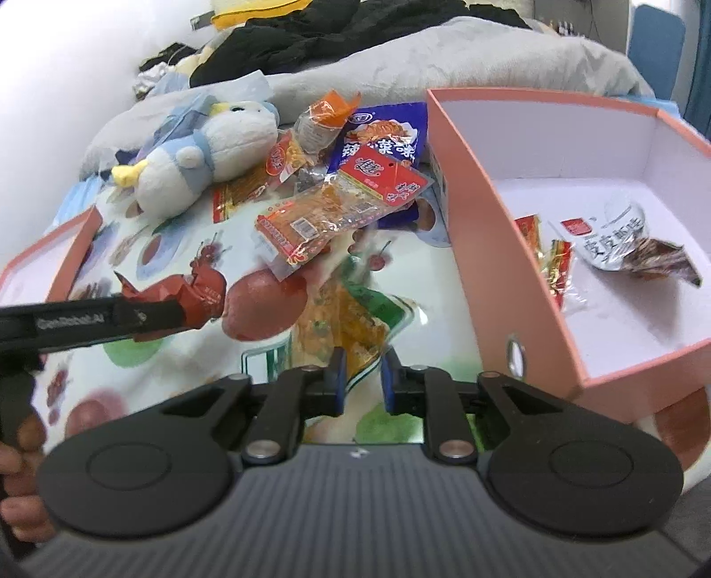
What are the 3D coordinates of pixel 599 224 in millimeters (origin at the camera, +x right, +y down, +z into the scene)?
(258, -55, 285)

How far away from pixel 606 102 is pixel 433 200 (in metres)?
0.26

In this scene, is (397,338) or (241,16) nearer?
(397,338)

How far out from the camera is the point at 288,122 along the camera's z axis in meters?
0.53

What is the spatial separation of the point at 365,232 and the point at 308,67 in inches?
17.94

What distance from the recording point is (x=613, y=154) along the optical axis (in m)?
0.31

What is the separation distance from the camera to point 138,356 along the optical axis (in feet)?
0.83

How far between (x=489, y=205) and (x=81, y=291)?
1.585 feet

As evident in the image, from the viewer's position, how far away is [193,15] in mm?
1336

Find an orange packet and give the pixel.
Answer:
(355, 329)

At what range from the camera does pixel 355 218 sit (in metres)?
0.30

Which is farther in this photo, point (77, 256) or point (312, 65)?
point (312, 65)

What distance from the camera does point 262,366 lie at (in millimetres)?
237

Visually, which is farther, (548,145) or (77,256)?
(77,256)

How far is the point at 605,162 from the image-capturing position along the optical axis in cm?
32.4

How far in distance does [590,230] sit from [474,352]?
19.8 cm

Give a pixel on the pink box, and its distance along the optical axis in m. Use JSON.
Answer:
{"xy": [489, 249], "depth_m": 0.175}

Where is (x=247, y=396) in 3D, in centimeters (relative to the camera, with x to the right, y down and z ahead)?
(-3.1, 3.3, 8.2)

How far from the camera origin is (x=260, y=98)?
0.46 m
